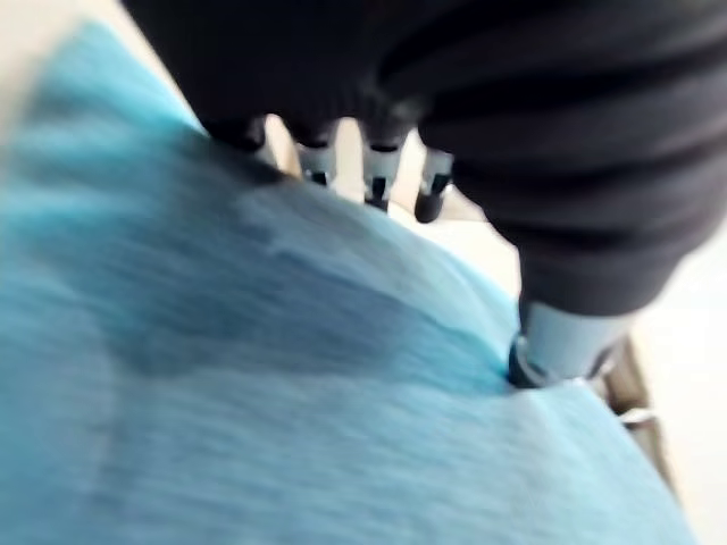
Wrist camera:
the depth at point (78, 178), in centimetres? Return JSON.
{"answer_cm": 11.4}
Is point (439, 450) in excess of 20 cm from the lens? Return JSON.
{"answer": false}
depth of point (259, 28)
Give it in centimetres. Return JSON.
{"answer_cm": 5.3}
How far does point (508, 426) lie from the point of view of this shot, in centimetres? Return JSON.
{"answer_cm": 10.4}
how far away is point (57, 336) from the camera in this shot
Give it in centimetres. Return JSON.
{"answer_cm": 9.0}
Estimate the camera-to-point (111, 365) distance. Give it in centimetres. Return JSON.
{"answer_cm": 9.0}
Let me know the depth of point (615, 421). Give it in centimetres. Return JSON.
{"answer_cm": 12.2}
